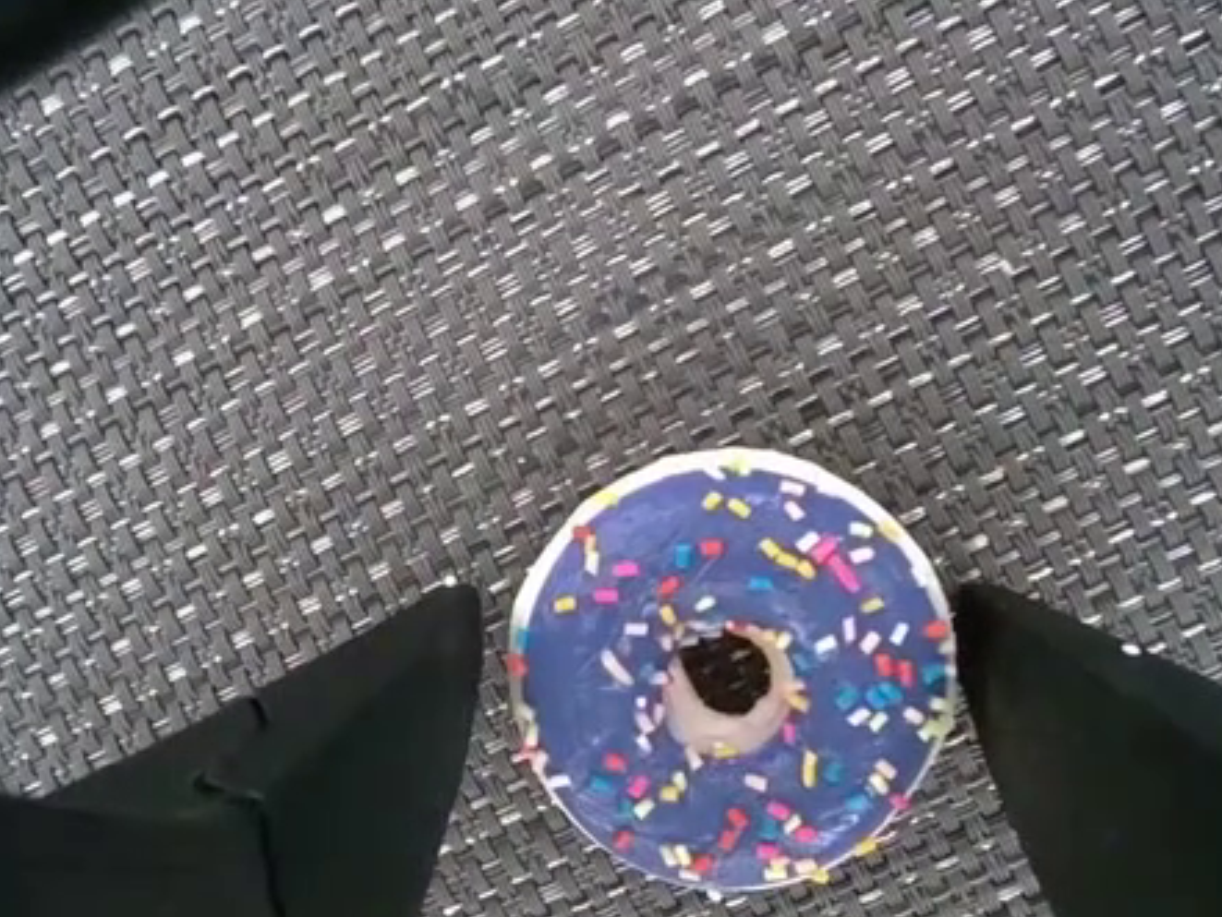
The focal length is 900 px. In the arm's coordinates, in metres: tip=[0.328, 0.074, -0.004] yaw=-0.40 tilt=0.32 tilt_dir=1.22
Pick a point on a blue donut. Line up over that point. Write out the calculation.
Blue donut: pixel (730, 544)
Spot straight below the gripper: (729, 632)
Offset right in the picture ≈ -0.001 m
Offset up in the picture ≈ 0.012 m
Picture right, in the arm's axes = (cos(yaw), sin(yaw)) = (cos(-0.40), sin(-0.40)) = (0.921, -0.389)
Picture up, in the arm's axes = (-sin(yaw), cos(yaw)) = (0.389, 0.921)
Move = offset right × picture right + offset up × picture up = -0.001 × (0.921, -0.389) + 0.012 × (0.389, 0.921) = (0.004, 0.011) m
New position = tip + move = (0.328, 0.074) + (0.004, 0.011) = (0.332, 0.085) m
Distance to move = √(0.004² + 0.011²) = 0.012 m
Lined up to begin with (within 0.02 m)? 0.012 < 0.02, so yes
